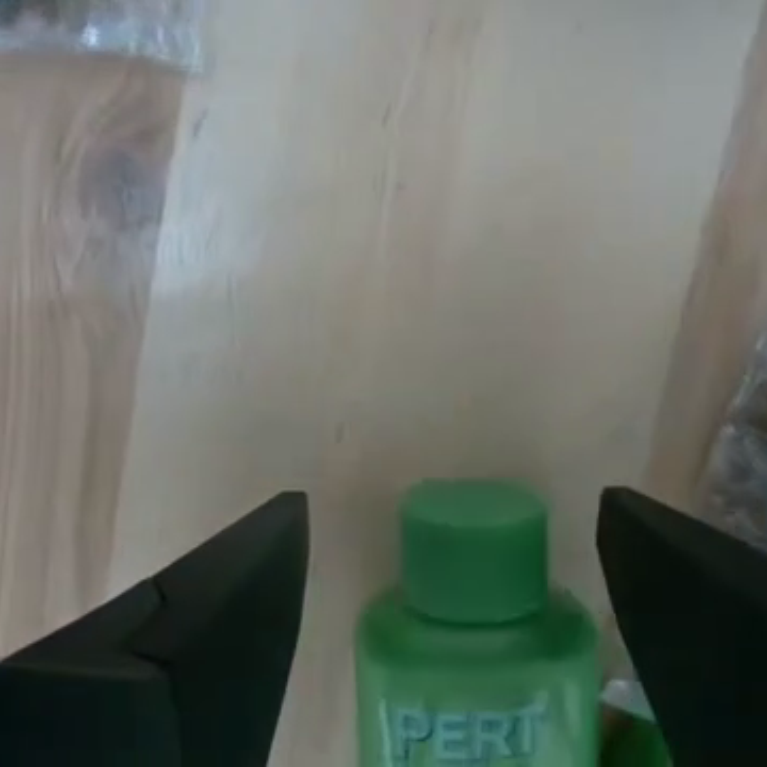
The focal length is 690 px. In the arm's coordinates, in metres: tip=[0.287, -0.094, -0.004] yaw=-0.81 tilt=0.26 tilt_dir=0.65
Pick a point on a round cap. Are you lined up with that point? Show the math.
Round cap: pixel (471, 520)
Where the gripper would land: (462, 511)
Offset right in the image ≈ 0.000 m
Offset up in the image ≈ 0.001 m
Image right, in the arm's axes = (cos(yaw), sin(yaw)) = (cos(-0.81), sin(-0.81)) = (0.689, -0.724)
Image up, in the arm's axes = (-sin(yaw), cos(yaw)) = (0.724, 0.689)
Move = offset right × image right + offset up × image up = 0.000 × (0.689, -0.724) + 0.001 × (0.724, 0.689) = (0.001, 0.001) m
Goal = tip + move = (0.287, -0.094) + (0.001, 0.001) = (0.288, -0.093) m
Distance to move = √(0.001² + 0.001²) = 0.001 m
Lined up (within 0.02 m)? 0.001 < 0.02, so yes
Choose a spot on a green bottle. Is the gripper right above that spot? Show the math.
Green bottle: pixel (476, 642)
Where the gripper would land: (462, 511)
Offset right in the image ≈ 0.000 m
Offset up in the image ≈ -0.014 m
Image right, in the arm's axes = (cos(yaw), sin(yaw)) = (cos(-0.81), sin(-0.81)) = (0.689, -0.724)
Image up, in the arm's axes = (-sin(yaw), cos(yaw)) = (0.724, 0.689)
Move = offset right × image right + offset up × image up = 0.000 × (0.689, -0.724) + (-0.014) × (0.724, 0.689) = (-0.010, -0.010) m
Goal = tip + move = (0.287, -0.094) + (-0.010, -0.010) = (0.277, -0.104) m
Distance to move = √((-0.010)² + (-0.010)²) = 0.014 m
Lined up (within 0.02 m)? 0.014 < 0.02, so yes
